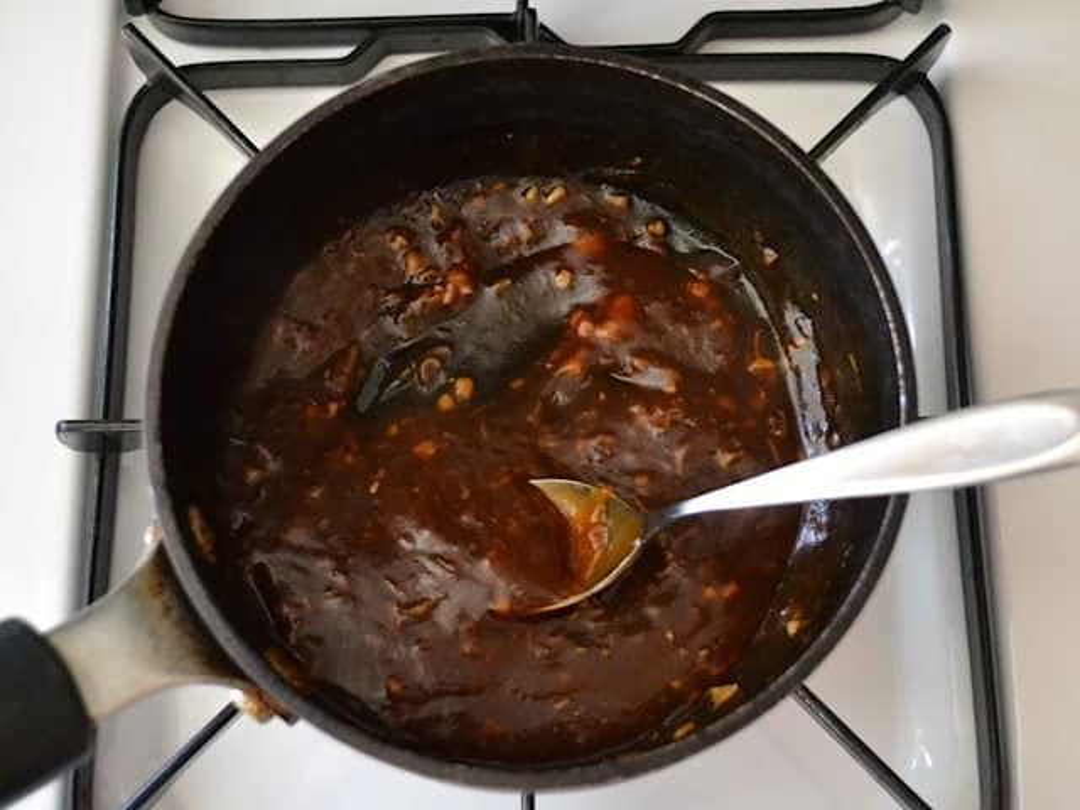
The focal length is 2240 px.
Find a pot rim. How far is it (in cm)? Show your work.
Pixel: (476, 768)
Endpoints: (382, 755), (685, 80)
Span in the image = sqrt((685 - 382)^2 + (755 - 80)^2) = 740 px
Actual span ≈ 17.5 cm
Distance = focal length * actual span / span in the image = 2240 * 17.5 / 740 = 53.0 cm
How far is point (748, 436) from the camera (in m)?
0.606
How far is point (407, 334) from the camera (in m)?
0.612
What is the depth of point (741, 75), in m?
0.643
